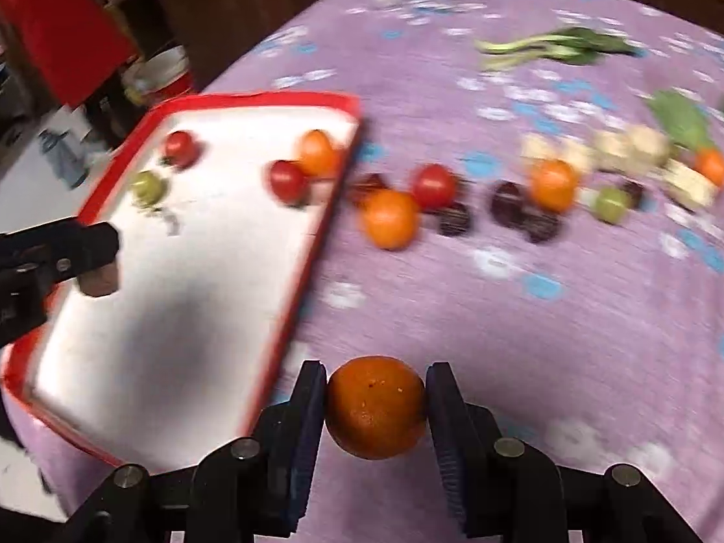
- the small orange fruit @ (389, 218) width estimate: 3.5 cm
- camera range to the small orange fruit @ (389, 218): 22.8 cm
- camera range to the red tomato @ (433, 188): 24.1 cm
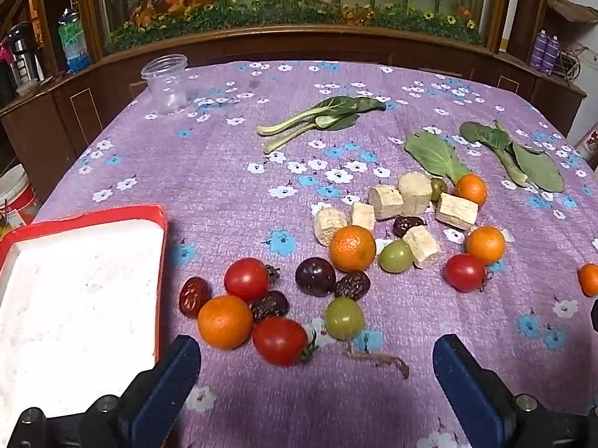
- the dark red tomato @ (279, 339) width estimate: 3.3 cm
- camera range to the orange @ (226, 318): 18.3 cm
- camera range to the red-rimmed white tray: 19.4 cm
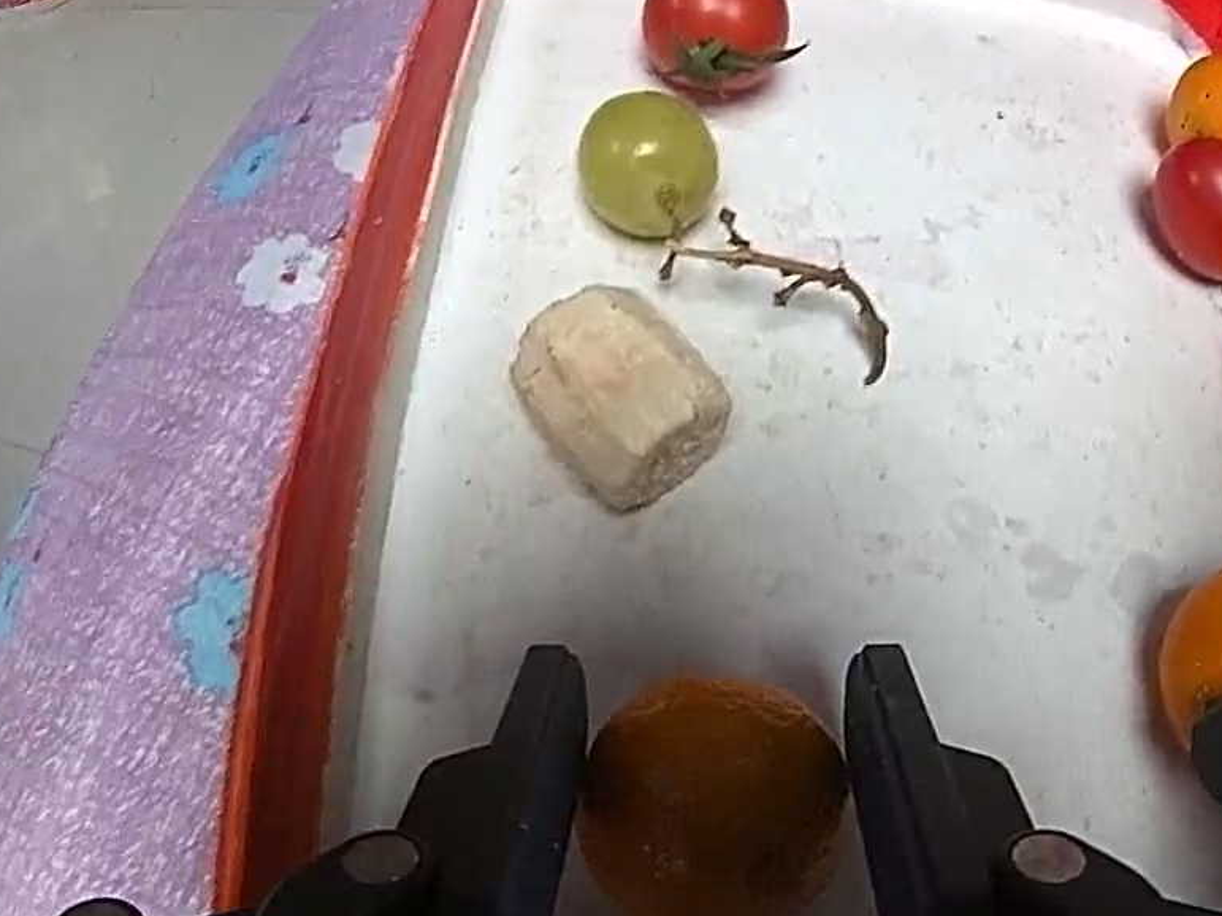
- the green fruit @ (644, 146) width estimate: 2.5 cm
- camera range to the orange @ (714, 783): 10.9 cm
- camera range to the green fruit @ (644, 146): 16.8 cm
